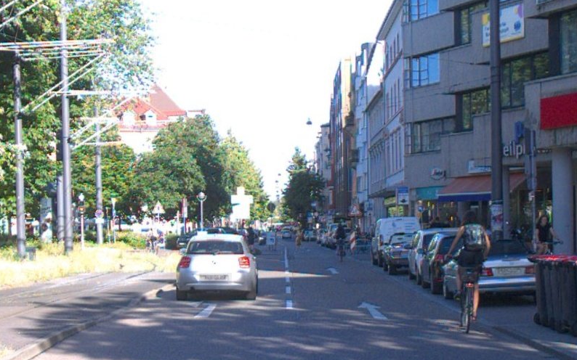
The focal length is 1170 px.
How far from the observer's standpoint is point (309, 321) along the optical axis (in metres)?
19.5

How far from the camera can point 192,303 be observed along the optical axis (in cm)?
2435

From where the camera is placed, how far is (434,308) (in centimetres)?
2321

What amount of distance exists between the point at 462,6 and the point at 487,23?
36.5 ft

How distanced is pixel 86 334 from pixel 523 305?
9.54 meters

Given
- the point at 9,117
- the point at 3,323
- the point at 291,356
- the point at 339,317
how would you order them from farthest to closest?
the point at 9,117 → the point at 339,317 → the point at 3,323 → the point at 291,356

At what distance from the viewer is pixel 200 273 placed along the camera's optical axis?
2487 centimetres

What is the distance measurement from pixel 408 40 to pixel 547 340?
5952 cm

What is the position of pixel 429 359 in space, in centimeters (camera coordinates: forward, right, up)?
(1418, 169, -206)

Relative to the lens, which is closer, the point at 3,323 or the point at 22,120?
the point at 3,323

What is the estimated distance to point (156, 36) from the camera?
71599 mm

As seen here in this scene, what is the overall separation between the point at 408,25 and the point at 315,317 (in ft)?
182

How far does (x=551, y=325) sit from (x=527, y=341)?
1851 mm

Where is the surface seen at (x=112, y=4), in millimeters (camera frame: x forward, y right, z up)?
(67700, -10205, 9656)

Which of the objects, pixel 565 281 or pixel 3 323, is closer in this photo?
pixel 565 281

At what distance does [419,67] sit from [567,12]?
37189mm

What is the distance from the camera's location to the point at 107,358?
14.1 m

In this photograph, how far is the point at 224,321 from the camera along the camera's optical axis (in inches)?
771

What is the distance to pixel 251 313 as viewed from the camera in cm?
2105

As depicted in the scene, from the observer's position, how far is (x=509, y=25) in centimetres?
4562

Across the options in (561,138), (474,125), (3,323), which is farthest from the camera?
(474,125)

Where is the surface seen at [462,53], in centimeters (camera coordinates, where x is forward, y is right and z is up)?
(5685, 825, 575)

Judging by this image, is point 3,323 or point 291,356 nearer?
point 291,356
